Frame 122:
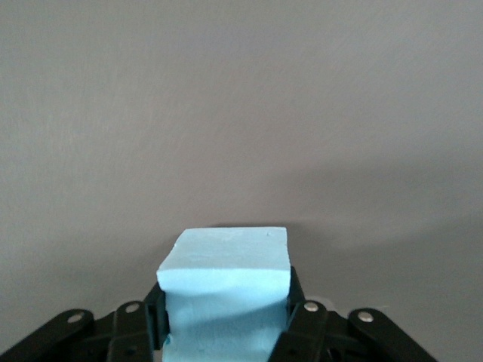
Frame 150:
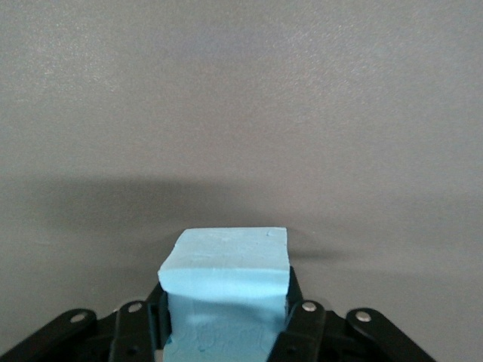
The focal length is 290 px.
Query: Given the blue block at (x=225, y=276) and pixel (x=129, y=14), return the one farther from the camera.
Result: pixel (x=129, y=14)
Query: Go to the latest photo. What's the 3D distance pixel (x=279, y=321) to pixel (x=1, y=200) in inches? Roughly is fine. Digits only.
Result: 7
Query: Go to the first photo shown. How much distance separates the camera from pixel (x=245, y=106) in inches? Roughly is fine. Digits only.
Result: 8
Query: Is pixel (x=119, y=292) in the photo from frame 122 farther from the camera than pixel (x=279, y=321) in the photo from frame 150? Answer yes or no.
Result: Yes
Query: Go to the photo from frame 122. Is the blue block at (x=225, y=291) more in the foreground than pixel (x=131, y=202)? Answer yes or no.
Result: Yes
